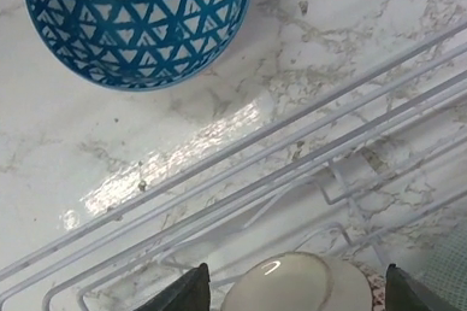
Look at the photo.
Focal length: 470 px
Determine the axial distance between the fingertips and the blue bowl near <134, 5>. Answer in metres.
0.196 metres
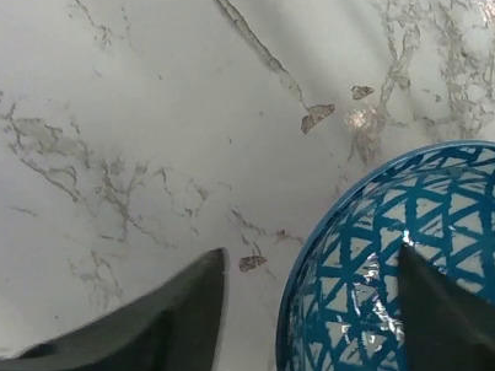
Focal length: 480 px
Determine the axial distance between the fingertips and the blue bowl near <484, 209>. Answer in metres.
0.029 metres
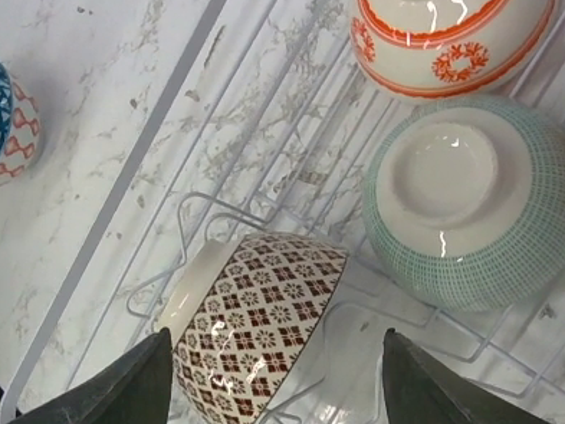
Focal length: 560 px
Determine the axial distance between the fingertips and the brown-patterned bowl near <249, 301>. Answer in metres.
0.066 metres
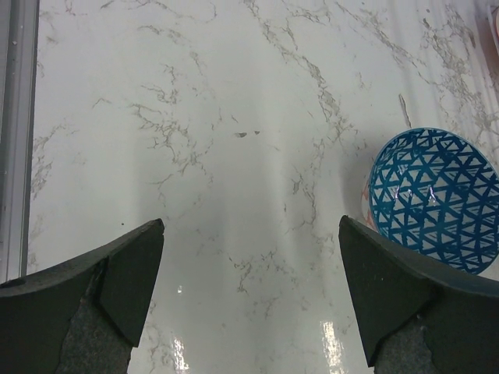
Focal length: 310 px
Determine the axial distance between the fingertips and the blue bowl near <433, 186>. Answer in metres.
0.094 metres
